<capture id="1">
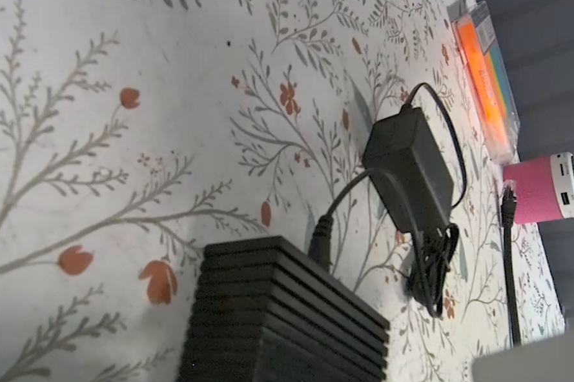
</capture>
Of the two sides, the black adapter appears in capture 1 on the right.
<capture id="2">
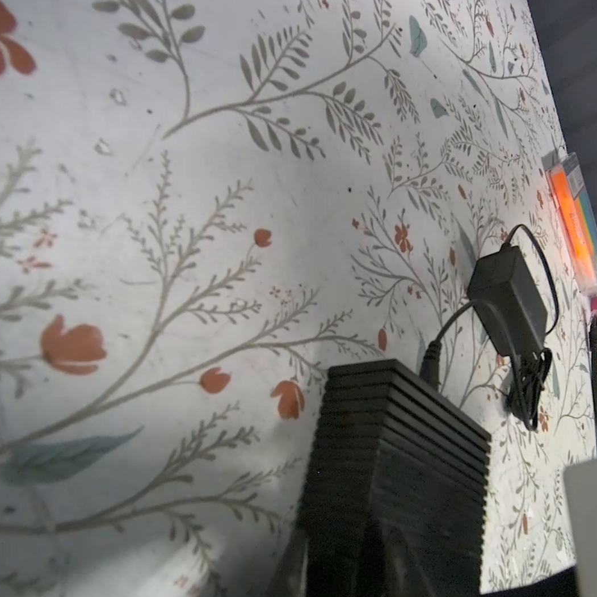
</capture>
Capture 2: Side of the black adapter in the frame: right.
